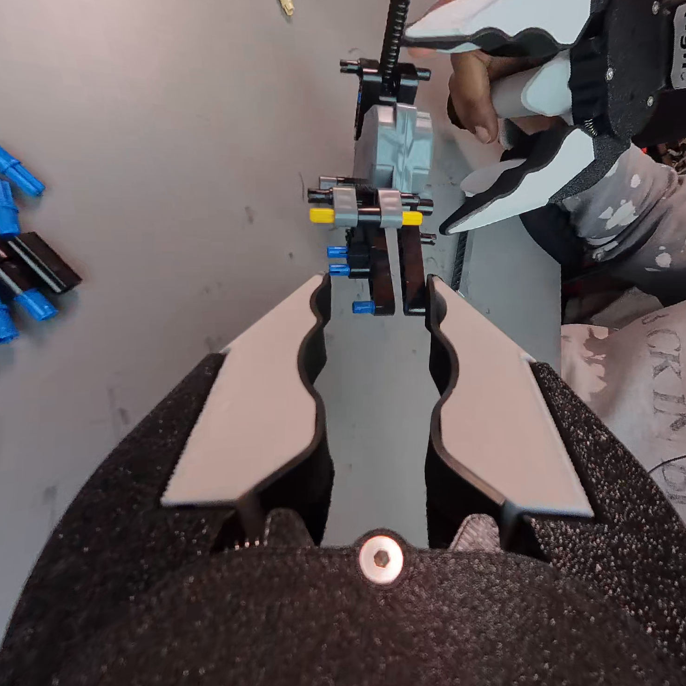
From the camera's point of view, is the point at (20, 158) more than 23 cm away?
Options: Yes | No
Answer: No
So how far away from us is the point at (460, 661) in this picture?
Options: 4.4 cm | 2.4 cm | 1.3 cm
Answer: 4.4 cm
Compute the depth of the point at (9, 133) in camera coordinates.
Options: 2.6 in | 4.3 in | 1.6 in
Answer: 4.3 in
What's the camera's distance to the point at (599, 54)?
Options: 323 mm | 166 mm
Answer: 166 mm
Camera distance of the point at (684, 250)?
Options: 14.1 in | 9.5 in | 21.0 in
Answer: 14.1 in
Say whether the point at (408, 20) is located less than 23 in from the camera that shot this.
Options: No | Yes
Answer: Yes
